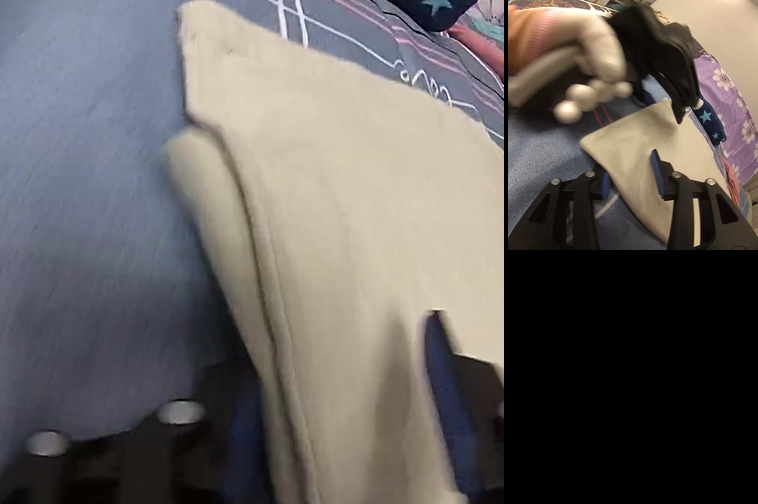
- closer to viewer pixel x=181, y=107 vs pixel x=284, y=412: pixel x=284, y=412
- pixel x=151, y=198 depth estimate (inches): 4.8
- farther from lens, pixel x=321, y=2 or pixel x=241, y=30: pixel x=321, y=2
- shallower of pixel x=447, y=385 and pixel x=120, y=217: pixel x=447, y=385
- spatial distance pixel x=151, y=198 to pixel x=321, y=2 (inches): 7.1
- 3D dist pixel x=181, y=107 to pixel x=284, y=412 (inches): 3.8
